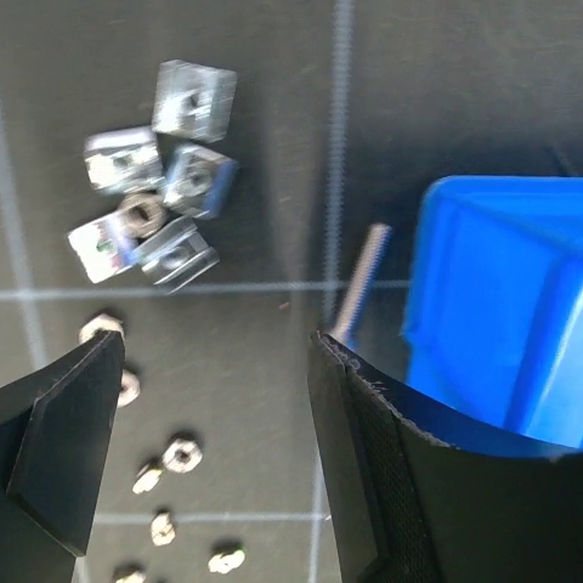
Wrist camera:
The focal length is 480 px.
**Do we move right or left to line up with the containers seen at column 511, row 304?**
right

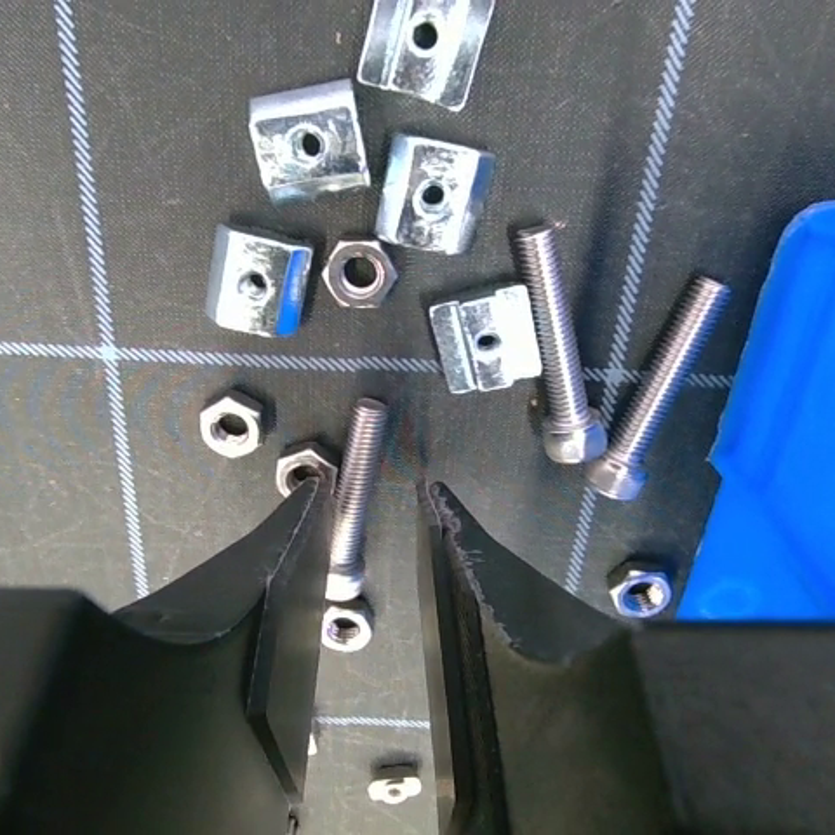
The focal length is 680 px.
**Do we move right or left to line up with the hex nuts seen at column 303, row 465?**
left

